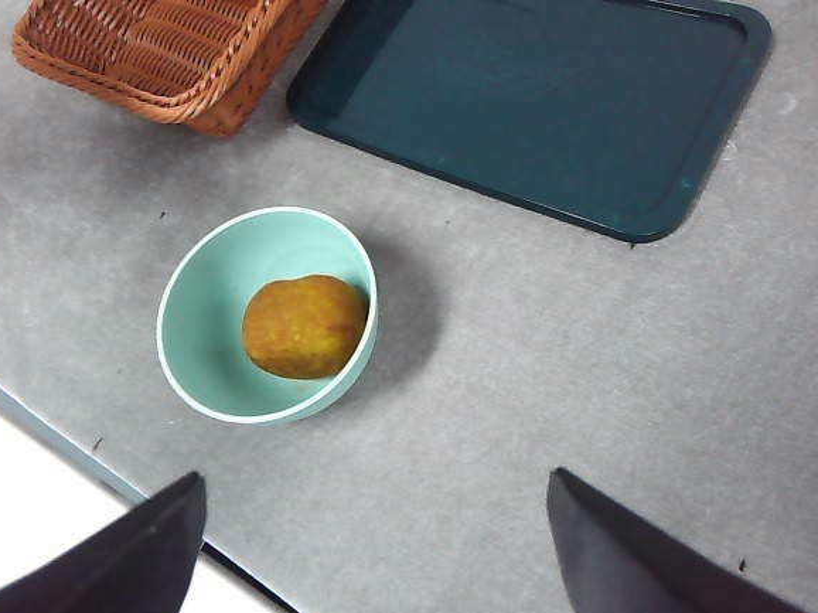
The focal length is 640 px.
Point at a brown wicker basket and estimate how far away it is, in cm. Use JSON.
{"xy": [152, 43], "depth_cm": 48.8}
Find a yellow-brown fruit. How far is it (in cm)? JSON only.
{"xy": [303, 326], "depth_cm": 33.0}
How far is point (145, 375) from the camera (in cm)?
39.8
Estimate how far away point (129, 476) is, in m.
0.38
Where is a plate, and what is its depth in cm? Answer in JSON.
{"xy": [537, 99], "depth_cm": 38.9}
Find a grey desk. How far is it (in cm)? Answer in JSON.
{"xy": [548, 382], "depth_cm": 33.2}
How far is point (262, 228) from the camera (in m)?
0.36
